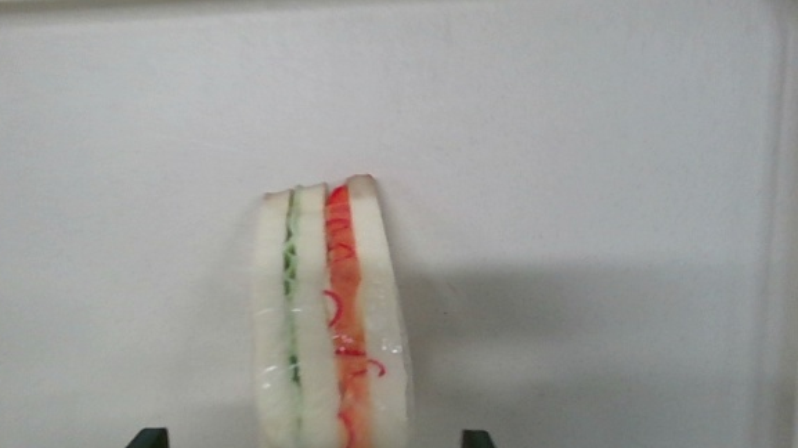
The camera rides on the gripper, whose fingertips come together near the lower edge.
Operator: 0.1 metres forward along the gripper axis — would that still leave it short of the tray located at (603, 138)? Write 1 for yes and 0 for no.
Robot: 0
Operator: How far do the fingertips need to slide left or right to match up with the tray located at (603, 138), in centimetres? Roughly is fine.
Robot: right: 11 centimetres
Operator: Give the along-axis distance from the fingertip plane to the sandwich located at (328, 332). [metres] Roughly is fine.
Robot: ~0.01 metres
